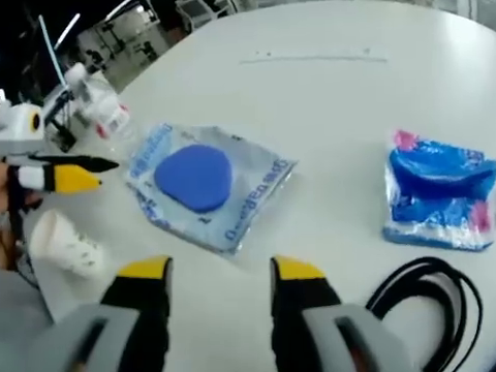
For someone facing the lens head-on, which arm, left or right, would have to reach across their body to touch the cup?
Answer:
left
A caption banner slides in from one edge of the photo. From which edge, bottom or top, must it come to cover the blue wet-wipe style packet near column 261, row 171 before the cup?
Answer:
top
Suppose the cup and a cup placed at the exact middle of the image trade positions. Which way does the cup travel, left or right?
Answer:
right
